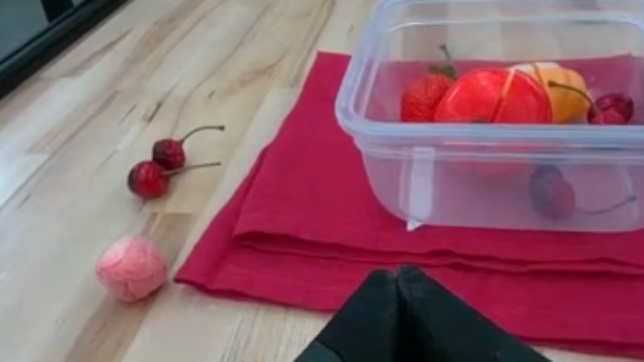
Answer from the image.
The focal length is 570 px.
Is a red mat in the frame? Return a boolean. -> True
